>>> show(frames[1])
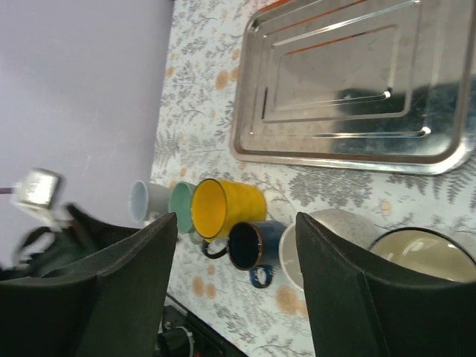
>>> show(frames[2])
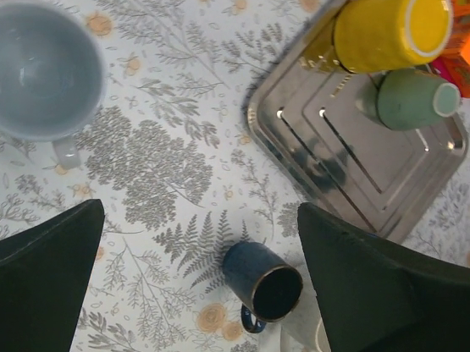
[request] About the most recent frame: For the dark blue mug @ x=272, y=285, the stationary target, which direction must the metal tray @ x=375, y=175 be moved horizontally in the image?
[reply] Left
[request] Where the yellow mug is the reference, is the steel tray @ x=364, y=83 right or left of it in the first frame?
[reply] Right
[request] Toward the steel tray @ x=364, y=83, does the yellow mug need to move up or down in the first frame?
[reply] Up
